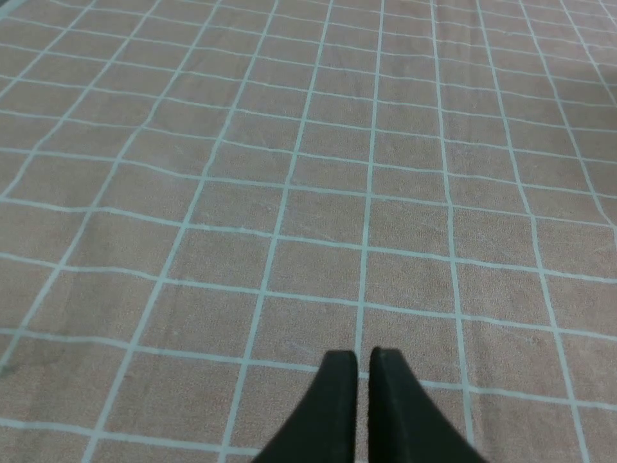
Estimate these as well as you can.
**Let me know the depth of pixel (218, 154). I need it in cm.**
approx. 37.3 centimeters

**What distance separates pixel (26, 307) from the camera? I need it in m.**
approx. 0.275 meters

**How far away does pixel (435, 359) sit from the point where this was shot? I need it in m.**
approx. 0.269 meters

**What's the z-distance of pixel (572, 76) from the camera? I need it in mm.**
approx. 495 millimeters

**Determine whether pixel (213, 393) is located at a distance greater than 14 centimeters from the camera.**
yes

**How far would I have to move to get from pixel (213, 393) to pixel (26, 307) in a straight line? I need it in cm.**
approx. 9.9 centimeters

